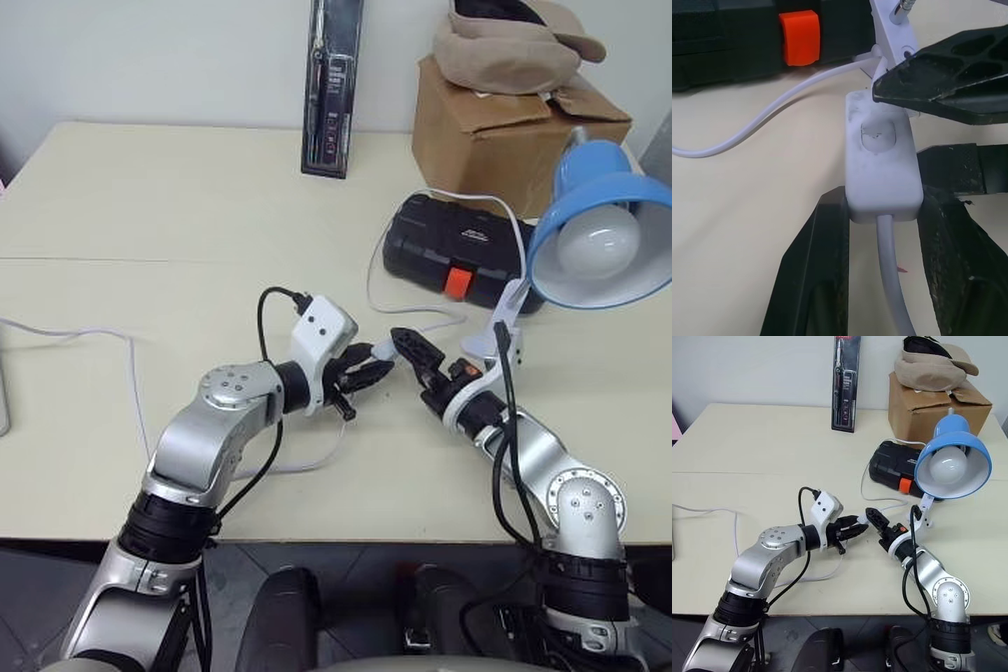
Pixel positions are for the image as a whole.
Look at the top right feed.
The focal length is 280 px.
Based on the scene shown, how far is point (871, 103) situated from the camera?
0.332 ft

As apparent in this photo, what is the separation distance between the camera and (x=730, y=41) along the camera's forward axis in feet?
0.685

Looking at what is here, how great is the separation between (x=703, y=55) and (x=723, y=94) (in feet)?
0.107

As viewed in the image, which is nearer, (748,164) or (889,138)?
(889,138)

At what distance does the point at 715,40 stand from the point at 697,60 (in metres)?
0.021

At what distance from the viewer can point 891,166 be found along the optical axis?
8.5 centimetres

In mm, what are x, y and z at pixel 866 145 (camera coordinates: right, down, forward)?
(9, -7, 91)

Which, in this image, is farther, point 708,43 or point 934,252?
point 708,43

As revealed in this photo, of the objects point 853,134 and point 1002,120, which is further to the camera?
point 853,134

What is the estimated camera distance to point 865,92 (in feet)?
0.350

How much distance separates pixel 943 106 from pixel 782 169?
130mm

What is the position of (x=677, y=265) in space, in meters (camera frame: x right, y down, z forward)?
(-0.081, 0.049, 0.142)

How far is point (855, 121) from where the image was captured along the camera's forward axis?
0.321 feet

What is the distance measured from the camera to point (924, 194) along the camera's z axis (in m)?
0.083

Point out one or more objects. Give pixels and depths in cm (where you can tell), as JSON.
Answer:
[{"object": "cord", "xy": [891, 279]}, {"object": "switch", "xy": [881, 157], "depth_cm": 8.8}]

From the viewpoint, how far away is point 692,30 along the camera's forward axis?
19.5cm

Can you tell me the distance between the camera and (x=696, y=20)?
0.192m
